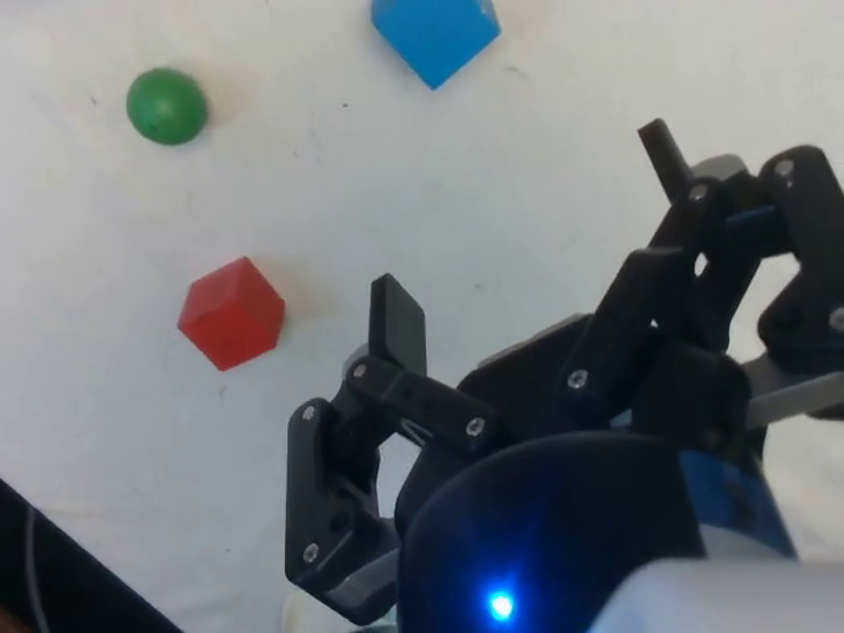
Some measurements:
Quick check: width of the red cube at 234,313 in inches? 2.7 inches
What's the camera depth reading for the red cube at 234,313 in inches? 21.1 inches
